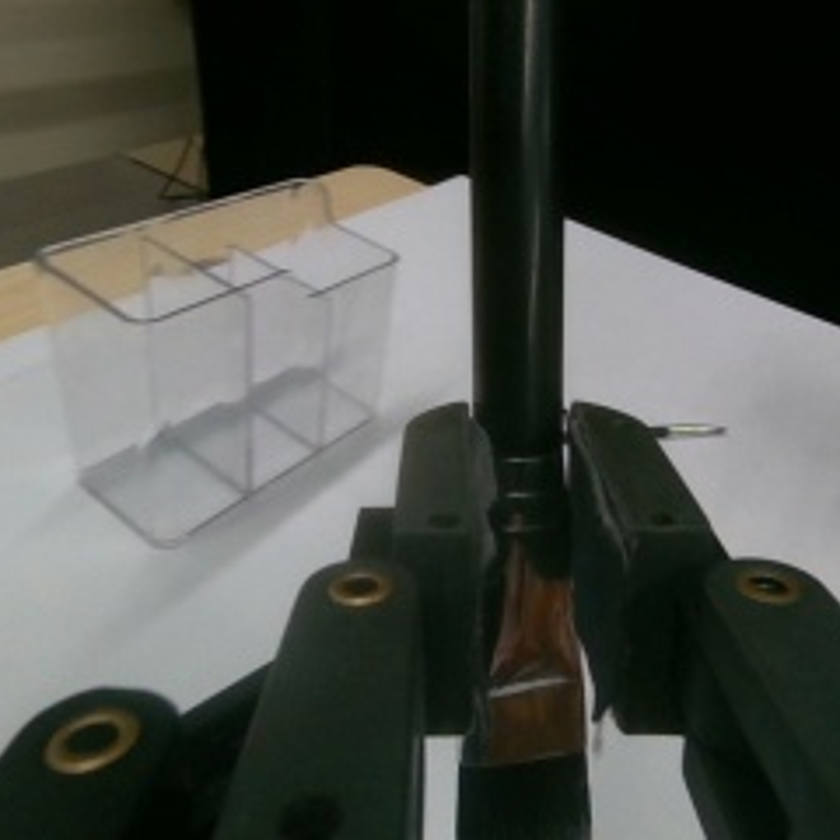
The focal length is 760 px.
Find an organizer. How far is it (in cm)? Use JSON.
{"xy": [218, 306], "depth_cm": 24.5}
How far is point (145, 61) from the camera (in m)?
1.510
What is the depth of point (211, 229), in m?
0.298
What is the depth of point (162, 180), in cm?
180.2
